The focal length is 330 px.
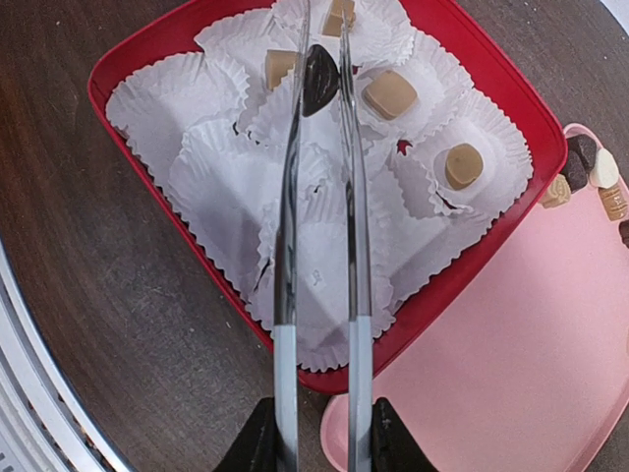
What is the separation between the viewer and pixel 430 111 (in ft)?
0.610

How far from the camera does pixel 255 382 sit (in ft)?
0.535

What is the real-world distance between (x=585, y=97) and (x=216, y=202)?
32.8cm

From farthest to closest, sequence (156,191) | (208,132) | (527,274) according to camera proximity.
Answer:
(527,274), (208,132), (156,191)

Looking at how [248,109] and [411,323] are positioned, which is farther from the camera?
[248,109]

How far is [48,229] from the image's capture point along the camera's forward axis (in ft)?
0.521

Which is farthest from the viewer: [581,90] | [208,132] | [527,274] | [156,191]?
[581,90]

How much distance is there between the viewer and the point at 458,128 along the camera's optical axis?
0.181 m

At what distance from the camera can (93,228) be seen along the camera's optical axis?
0.163 meters

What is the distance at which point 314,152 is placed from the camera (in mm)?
156

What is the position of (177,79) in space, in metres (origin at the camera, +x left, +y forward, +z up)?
(0.079, 0.160, 0.086)

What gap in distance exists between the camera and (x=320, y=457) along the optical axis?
16.0cm

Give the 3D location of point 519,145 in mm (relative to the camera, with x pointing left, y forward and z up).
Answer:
(-121, 173, 54)

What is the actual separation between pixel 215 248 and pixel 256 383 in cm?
7.6

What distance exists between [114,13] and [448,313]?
31.5cm

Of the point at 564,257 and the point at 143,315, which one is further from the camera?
the point at 564,257

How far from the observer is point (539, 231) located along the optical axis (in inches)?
7.62

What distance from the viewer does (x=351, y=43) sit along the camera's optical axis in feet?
0.613

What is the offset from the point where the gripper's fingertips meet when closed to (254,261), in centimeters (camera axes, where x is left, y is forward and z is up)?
(3.1, 5.4, 4.2)

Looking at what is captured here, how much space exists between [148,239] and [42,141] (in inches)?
4.47

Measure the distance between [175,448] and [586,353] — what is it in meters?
0.290

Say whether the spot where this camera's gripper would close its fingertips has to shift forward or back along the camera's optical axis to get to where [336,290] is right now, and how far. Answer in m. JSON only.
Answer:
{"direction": "forward", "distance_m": 0.075}

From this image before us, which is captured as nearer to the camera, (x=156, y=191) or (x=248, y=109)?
(x=156, y=191)

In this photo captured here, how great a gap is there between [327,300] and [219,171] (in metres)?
0.084

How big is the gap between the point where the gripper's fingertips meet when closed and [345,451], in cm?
9.7

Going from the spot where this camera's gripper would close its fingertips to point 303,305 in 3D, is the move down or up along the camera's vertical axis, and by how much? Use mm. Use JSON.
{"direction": "up", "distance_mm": 19}

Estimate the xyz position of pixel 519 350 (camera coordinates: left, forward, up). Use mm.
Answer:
(-129, 180, -76)
